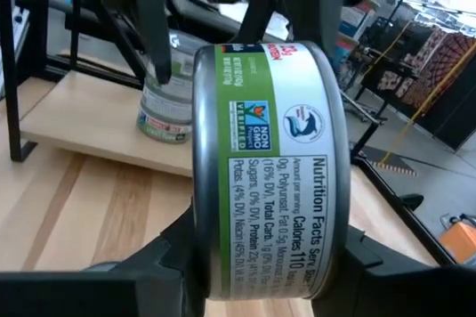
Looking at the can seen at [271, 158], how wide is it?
3.6 cm
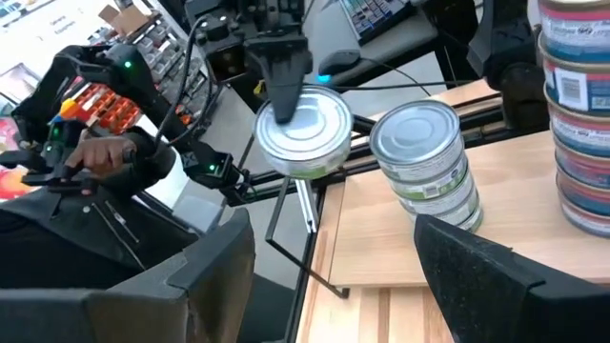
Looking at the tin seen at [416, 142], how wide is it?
7.7 cm
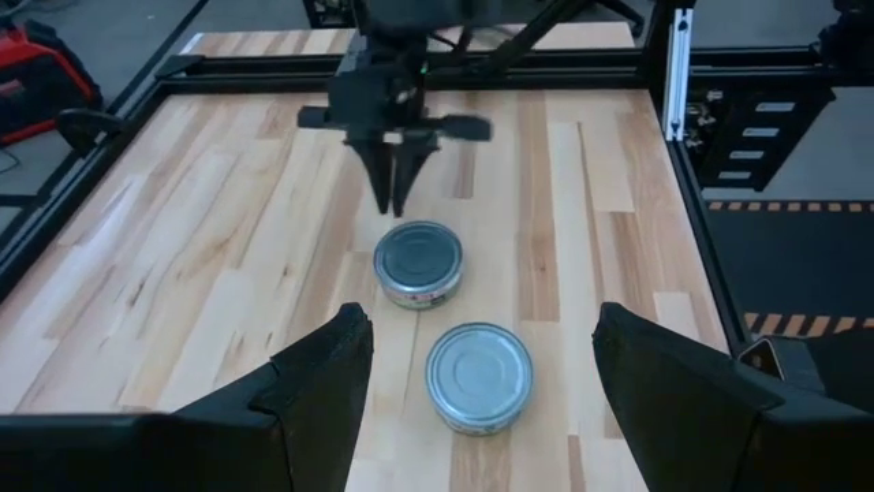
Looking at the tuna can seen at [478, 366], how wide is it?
8.4 cm
